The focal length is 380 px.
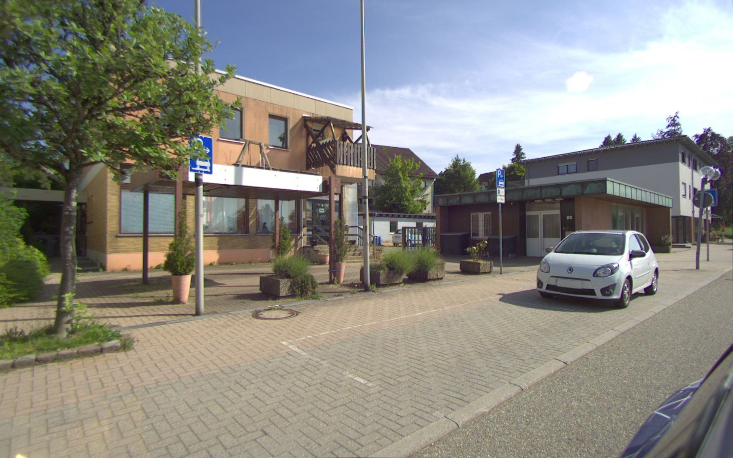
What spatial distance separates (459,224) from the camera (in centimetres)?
2257

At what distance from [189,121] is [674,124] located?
7981 cm

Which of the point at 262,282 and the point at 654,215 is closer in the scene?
the point at 262,282

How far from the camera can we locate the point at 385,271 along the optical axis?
30.9 feet

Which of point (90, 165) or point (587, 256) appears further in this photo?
point (587, 256)

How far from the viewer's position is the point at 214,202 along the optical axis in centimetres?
1561

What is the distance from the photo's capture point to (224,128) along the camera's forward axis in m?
5.49

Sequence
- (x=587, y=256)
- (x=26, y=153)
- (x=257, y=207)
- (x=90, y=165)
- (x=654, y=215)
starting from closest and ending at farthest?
(x=26, y=153) → (x=90, y=165) → (x=587, y=256) → (x=257, y=207) → (x=654, y=215)

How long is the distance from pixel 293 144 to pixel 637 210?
2105 cm

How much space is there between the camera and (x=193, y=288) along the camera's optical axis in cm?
906

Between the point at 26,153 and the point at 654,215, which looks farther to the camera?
the point at 654,215

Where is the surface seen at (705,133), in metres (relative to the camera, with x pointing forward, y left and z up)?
(57.17, -51.93, 13.32)

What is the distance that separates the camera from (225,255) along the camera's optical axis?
15.3 meters

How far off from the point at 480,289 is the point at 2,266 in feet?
32.0

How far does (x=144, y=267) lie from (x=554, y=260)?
9.77 meters

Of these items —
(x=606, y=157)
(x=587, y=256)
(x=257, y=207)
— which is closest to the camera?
(x=587, y=256)

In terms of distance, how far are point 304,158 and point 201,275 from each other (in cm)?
787

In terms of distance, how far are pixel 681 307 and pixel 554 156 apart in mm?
36535

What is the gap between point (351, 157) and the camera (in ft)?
54.2

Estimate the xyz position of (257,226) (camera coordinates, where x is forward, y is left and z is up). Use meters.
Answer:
(16.39, 4.52, -0.07)

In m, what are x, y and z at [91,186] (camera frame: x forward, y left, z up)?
(16.53, 11.76, 1.61)

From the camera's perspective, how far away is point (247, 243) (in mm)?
15932

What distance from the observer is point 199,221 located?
15.1 m
